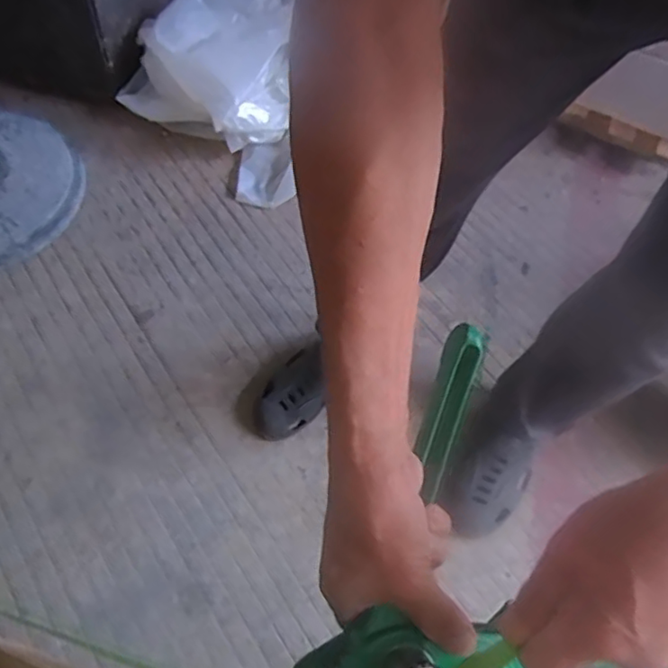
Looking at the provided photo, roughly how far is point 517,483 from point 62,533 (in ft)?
2.247

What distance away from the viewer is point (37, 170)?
1.148 meters

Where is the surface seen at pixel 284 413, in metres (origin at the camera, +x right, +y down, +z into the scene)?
(-0.078, 0.124, 0.914)

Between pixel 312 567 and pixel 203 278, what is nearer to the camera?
pixel 312 567

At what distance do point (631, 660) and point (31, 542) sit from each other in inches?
31.22

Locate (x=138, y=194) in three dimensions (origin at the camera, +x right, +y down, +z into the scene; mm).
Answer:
(-402, -284, 1179)

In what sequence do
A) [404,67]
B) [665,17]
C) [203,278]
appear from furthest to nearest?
[203,278]
[665,17]
[404,67]

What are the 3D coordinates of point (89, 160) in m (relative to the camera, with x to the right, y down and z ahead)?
(-0.515, -0.364, 1.206)

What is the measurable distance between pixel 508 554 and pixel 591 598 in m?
0.649

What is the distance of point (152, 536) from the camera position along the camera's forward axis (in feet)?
2.803

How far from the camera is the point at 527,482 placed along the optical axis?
37.23 inches

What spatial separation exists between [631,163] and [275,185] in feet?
2.634

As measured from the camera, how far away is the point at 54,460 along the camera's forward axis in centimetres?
87.7

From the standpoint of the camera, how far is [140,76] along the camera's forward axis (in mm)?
1298

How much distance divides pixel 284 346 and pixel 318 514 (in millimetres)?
294

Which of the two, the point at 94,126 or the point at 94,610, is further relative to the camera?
the point at 94,126

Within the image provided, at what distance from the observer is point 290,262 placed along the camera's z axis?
109.9 centimetres

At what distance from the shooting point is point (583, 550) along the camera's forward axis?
0.293 metres

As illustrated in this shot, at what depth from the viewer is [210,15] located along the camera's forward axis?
1.221 metres

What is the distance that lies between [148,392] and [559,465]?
26.63 inches

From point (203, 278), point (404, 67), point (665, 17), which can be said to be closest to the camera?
point (404, 67)

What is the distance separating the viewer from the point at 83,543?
0.828m

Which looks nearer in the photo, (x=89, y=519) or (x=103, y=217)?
(x=89, y=519)
